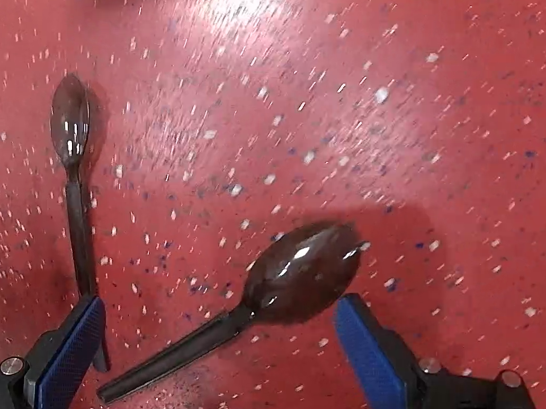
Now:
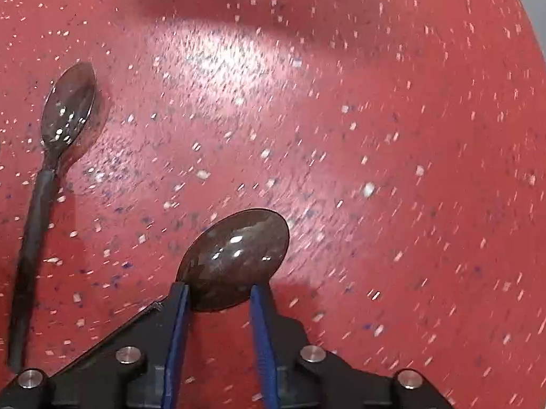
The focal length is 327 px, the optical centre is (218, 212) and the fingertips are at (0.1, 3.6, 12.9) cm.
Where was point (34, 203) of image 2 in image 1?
[71, 217]
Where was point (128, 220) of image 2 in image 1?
[156, 202]
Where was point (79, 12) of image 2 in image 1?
[51, 29]
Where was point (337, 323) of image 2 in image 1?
[385, 247]
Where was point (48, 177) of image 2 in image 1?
[75, 189]
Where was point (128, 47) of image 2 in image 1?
[104, 42]
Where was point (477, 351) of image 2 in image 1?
out of view
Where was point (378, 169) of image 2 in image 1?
[385, 69]
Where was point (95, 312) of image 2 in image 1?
[153, 297]
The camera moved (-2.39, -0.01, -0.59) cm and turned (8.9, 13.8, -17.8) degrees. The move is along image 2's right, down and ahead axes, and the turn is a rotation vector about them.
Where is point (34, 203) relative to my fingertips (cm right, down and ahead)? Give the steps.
In image 1: (71, 217)
Lens distortion: too large to triangulate
Estimated depth ≈ 15.2 cm
Right of the camera ≈ -9.6 cm
Down from the camera ≈ -0.4 cm
Offset = (right, down, depth) - fingertips = (-9.6, -0.4, 15.2) - (0.1, 3.6, 12.9) = (-9.7, -4.0, 2.3) cm
Would closing now pinch that exact spot? no
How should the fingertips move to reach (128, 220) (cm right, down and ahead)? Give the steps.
In image 1: (156, 202)
Lens distortion: small
Without the rotation = (156, 202) rotated by (-8.9, -13.8, 17.8) degrees = (68, 221)
Shift in x = 68 - 128 = -60 px
Pixels from centre = 68 - 218 = -150 px
Depth = (focal length * move right - pixels from centre * move ahead) / shift = (327 * (-2.39) - (-150) * (-0.59)) / (-60) = (-781.53 - 88.5) / (-60) = -870.03 / (-60) = 14.5 cm
Right of the camera = (x - centre x) * depth / focal length = (128 - 218) * 14.5 / 327 = -4.0 cm
Down from the camera = (y - centre y) * depth / focal length = (220 - 212) * 14.5 / 327 = 0.4 cm
Offset = (right, down, depth) - fingertips = (-4.0, 0.4, 14.5) - (0.1, 3.6, 12.9) = (-4.1, -3.2, 1.6) cm
Would closing now pinch that exact spot? no
